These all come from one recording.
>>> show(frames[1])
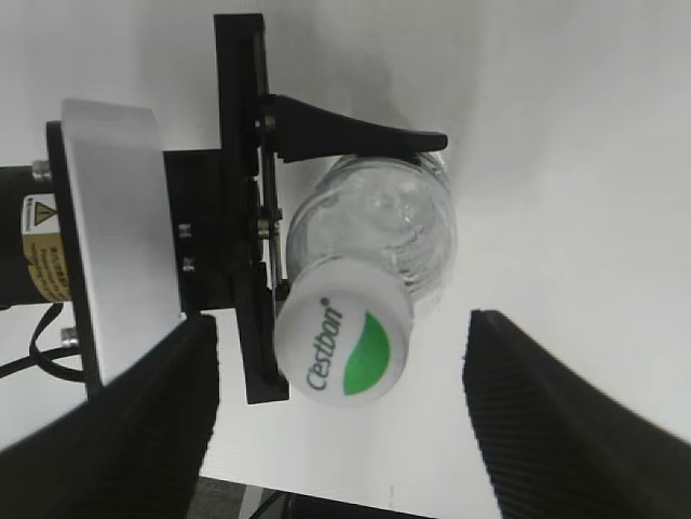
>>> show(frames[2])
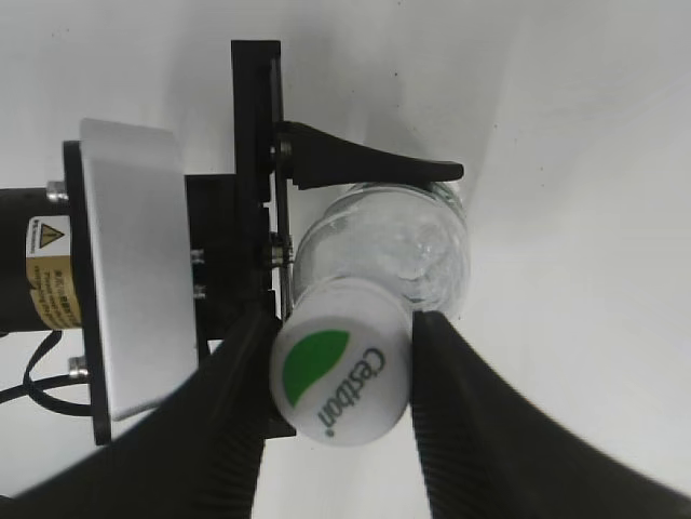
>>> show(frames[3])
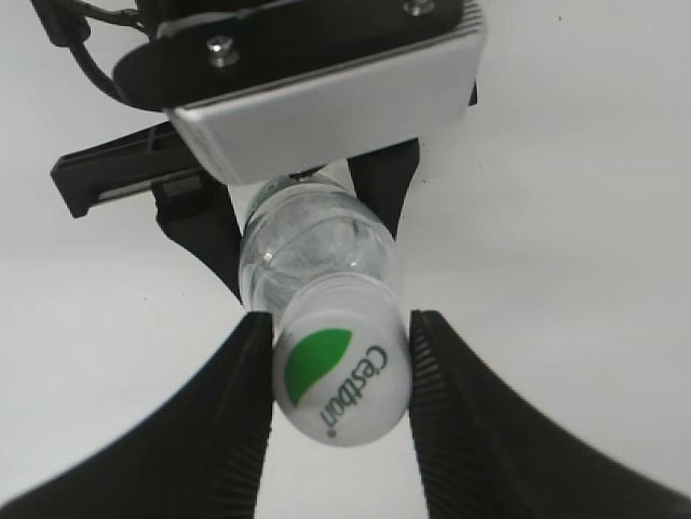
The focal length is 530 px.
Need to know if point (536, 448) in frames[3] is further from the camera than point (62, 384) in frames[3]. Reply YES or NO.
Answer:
NO
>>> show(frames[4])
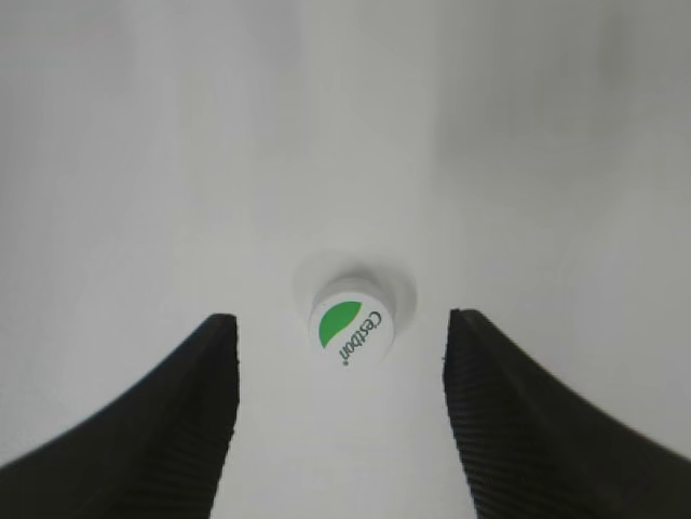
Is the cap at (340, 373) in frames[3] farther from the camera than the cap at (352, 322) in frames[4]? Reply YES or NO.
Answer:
NO
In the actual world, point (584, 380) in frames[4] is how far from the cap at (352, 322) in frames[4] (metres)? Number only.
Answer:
0.101
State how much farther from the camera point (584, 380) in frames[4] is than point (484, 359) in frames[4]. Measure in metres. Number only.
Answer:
0.125
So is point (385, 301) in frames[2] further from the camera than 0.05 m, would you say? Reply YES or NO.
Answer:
YES
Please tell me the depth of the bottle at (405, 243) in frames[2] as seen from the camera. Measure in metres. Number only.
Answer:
0.191
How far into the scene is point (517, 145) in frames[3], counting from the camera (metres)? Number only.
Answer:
0.322
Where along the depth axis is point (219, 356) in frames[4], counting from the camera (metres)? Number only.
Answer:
0.103
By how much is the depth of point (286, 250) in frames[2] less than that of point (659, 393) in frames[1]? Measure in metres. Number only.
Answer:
0.098
